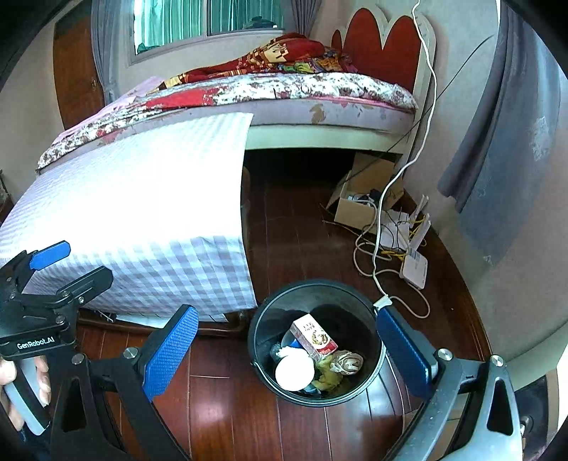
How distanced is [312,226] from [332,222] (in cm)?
8.8

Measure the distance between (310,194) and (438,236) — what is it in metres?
0.61

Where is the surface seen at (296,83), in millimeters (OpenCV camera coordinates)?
(36, -569, 613)

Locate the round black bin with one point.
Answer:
[369, 365]

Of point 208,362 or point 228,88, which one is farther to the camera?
point 228,88

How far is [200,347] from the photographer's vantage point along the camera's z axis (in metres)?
0.54

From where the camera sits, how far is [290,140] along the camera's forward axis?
76.1 cm

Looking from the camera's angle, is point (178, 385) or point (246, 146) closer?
point (178, 385)

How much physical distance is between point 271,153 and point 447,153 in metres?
0.96

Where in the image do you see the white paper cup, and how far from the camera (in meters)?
(295, 372), 0.342 meters

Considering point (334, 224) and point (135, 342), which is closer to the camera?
point (135, 342)

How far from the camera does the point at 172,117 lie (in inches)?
23.62

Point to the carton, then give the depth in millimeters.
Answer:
[313, 338], 446 millimeters

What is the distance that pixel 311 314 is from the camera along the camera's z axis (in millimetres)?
500

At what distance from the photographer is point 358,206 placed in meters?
0.79

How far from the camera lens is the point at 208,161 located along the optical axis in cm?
34.0

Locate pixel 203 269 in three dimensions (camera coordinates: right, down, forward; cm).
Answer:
(-11.4, 3.4, 28.4)

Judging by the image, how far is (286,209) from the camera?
93.0cm

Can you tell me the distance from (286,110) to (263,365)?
74.9cm

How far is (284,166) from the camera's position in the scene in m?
1.17
